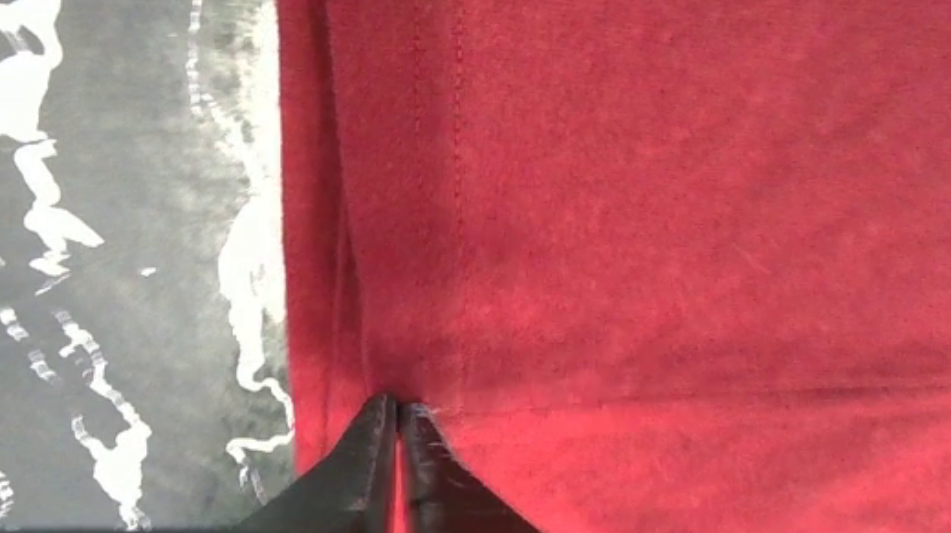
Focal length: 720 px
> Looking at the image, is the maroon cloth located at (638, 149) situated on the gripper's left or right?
right
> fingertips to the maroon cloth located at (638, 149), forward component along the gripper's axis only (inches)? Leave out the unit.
0.9
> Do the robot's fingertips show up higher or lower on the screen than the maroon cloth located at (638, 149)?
lower
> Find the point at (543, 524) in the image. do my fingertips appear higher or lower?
higher
